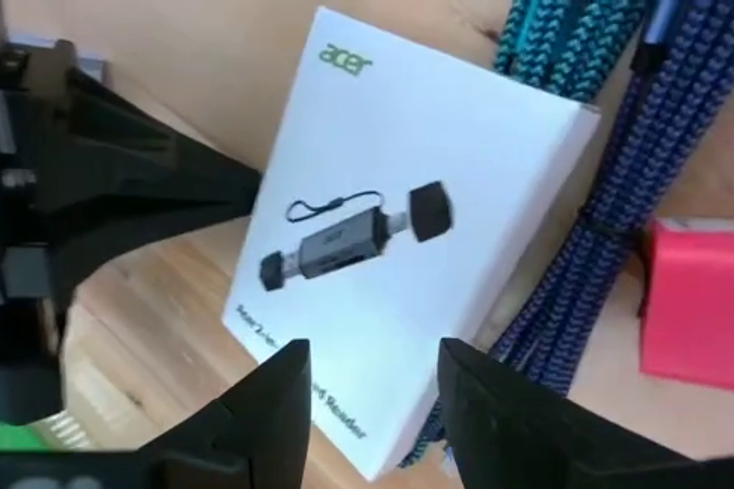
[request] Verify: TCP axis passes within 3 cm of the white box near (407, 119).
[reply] no
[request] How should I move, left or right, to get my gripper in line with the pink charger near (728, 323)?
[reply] right
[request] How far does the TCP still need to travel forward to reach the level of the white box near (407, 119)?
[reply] 3.4 cm
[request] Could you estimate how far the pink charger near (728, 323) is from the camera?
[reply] 9.5 cm
